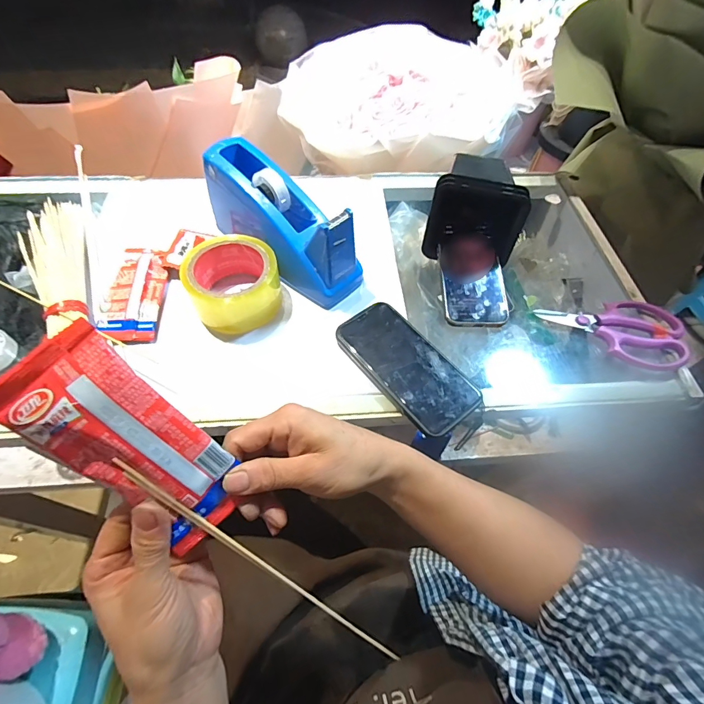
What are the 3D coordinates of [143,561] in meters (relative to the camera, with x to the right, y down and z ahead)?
(-0.116, 0.117, 0.215)

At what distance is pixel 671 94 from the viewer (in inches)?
18.51

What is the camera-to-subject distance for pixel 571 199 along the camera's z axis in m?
0.583

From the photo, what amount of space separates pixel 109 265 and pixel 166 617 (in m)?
0.425

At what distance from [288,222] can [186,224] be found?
211mm

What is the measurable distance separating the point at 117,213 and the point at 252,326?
0.936 ft

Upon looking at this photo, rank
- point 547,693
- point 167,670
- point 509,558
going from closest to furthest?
point 547,693 → point 167,670 → point 509,558

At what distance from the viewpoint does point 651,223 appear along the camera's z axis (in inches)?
24.62

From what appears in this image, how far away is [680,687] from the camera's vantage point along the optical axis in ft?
0.610

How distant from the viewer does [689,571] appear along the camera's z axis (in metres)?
0.786

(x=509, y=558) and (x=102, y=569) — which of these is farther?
(x=509, y=558)

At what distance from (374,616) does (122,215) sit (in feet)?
2.017

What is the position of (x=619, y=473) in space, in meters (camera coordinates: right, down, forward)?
(0.618, 0.280, 0.887)

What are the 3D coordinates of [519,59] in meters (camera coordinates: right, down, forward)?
(0.491, -0.857, 1.128)

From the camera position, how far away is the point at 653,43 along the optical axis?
0.438 m

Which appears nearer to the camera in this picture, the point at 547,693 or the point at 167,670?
the point at 547,693

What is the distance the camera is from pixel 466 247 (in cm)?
47.7

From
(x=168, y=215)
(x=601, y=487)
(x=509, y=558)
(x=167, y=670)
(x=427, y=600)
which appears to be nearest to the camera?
(x=167, y=670)

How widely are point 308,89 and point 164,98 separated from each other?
291mm

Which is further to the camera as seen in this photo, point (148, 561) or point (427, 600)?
point (427, 600)

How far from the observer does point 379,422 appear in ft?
1.302

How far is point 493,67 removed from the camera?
114.3 cm

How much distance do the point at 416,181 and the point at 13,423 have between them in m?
0.557
